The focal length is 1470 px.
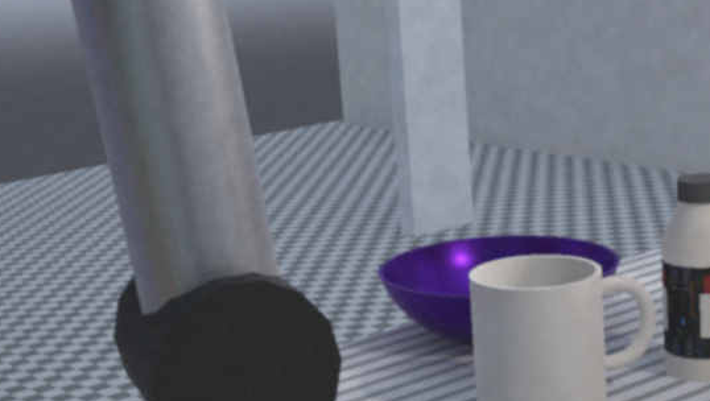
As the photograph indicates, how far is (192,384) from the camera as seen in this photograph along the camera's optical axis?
2.183 feet

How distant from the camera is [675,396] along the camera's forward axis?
88.7 cm

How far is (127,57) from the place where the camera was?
651 millimetres

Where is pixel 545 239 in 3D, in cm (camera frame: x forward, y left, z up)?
(110.4, -14.4, -2.9)

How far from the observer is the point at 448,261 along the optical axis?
3.633 ft

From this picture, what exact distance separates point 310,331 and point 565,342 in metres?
0.218

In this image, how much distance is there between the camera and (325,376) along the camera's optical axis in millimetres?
687

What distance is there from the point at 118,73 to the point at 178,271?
0.094m

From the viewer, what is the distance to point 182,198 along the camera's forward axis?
0.666m

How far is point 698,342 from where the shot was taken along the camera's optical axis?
90.3cm

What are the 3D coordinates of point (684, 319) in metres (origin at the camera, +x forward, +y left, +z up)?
(0.904, -0.204, -0.074)

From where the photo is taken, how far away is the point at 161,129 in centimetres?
65.9
